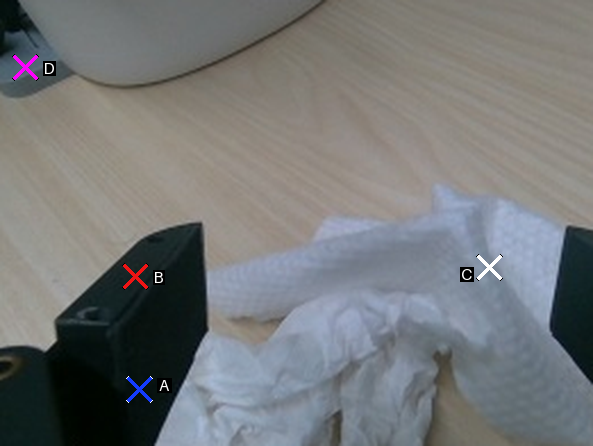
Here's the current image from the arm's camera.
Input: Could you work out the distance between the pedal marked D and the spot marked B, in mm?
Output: The 3D distance between the pedal marked D and the spot marked B comes to 222 mm.
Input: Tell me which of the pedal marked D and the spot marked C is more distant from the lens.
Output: Comparing the spot marked C and the pedal marked D, the more distant object is the pedal marked D.
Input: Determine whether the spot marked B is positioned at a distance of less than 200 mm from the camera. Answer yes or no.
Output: yes
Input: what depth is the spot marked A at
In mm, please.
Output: The distance between the lens and the spot marked A is 72 mm.
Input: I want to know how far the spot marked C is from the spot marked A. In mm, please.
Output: The estimated distance from the spot marked A to the spot marked C is 89 mm.
